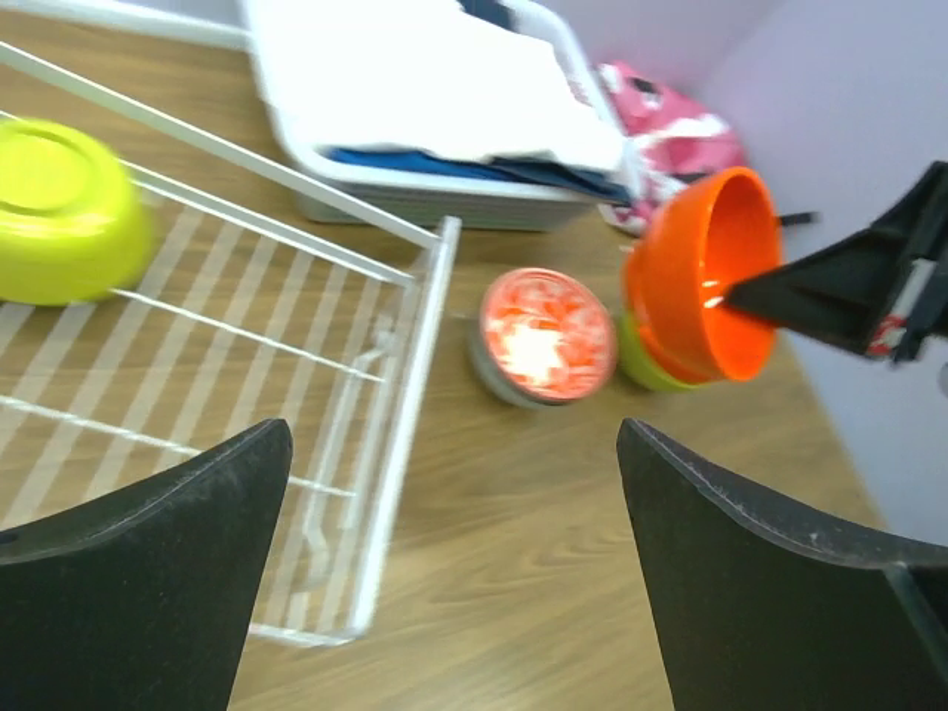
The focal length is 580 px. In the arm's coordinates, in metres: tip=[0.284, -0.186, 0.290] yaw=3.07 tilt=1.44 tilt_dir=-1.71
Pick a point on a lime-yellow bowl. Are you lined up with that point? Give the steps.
Lime-yellow bowl: pixel (77, 233)
Spot straight below the gripper: (273, 596)
Offset right in the picture ≈ -0.148 m
Offset up in the picture ≈ 0.162 m
Picture right, in the arm's axes = (cos(yaw), sin(yaw)) = (cos(3.07), sin(3.07)) = (-0.997, 0.072)
Picture up, in the arm's axes = (-sin(yaw), cos(yaw)) = (-0.072, -0.997)
Move = offset right × picture right + offset up × picture up = -0.148 × (-0.997, 0.072) + 0.162 × (-0.072, -0.997) = (0.136, -0.172) m
New position = tip + move = (0.284, -0.186) + (0.136, -0.172) = (0.420, -0.358) m
Distance to move = √(0.136² + (-0.172)²) = 0.219 m
Lined up (within 0.02 m)? 0.219 ≥ 0.02, so no
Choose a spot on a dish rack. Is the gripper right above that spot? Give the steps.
Dish rack: pixel (110, 384)
Spot straight below the gripper: (273, 596)
Offset right in the picture ≈ -0.123 m
Offset up in the picture ≈ 0.119 m
Picture right, in the arm's axes = (cos(yaw), sin(yaw)) = (cos(3.07), sin(3.07)) = (-0.997, 0.072)
Picture up, in the arm's axes = (-sin(yaw), cos(yaw)) = (-0.072, -0.997)
Move = offset right × picture right + offset up × picture up = -0.123 × (-0.997, 0.072) + 0.119 × (-0.072, -0.997) = (0.114, -0.127) m
New position = tip + move = (0.284, -0.186) + (0.114, -0.127) = (0.398, -0.313) m
Distance to move = √(0.114² + (-0.127)²) = 0.171 m
Lined up (within 0.02 m)? 0.171 ≥ 0.02, so no
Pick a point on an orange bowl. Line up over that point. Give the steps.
Orange bowl: pixel (708, 341)
Spot straight below the gripper: (273, 596)
Offset right in the picture ≈ 0.149 m
Offset up in the picture ≈ 0.093 m
Picture right, in the arm's axes = (cos(yaw), sin(yaw)) = (cos(3.07), sin(3.07)) = (-0.997, 0.072)
Picture up, in the arm's axes = (-sin(yaw), cos(yaw)) = (-0.072, -0.997)
Move = offset right × picture right + offset up × picture up = 0.149 × (-0.997, 0.072) + 0.093 × (-0.072, -0.997) = (-0.155, -0.082) m
New position = tip + move = (0.284, -0.186) + (-0.155, -0.082) = (0.129, -0.268) m
Distance to move = √((-0.155)² + (-0.082)²) = 0.175 m
Lined up before the move (within 0.02 m)? 0.175 ≥ 0.02, so no
